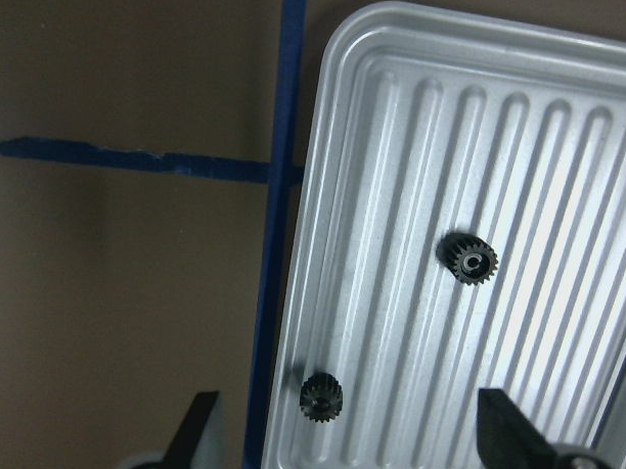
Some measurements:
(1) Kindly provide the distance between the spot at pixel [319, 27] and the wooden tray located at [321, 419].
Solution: Not in this picture.
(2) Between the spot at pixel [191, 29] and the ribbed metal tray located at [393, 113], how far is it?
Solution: Roughly 0.093m.
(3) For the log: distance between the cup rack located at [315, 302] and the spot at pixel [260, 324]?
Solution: Not in view.
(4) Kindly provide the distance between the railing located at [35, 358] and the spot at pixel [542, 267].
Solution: Not in view.
